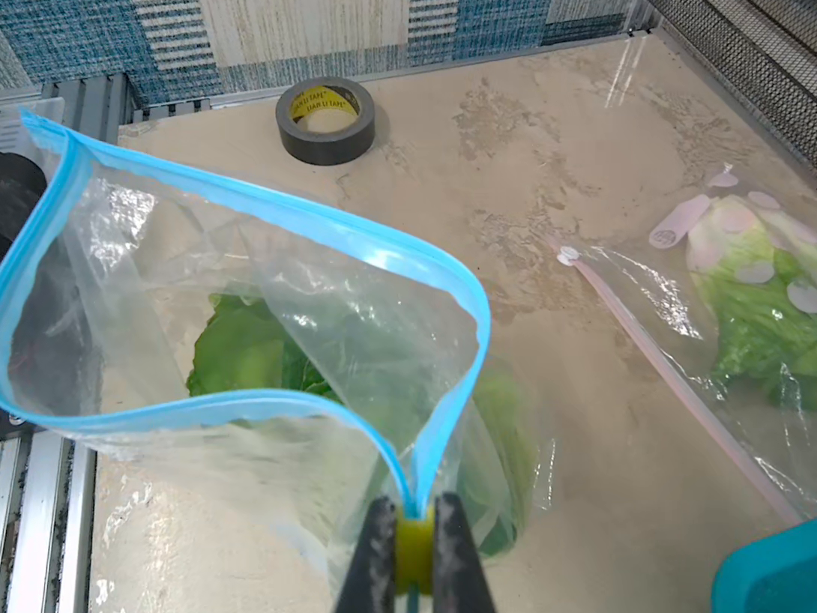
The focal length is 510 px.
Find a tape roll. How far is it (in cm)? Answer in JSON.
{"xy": [329, 93], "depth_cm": 58.3}
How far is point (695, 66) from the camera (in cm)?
67.0
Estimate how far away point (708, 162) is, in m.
0.566
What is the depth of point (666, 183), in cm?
54.6
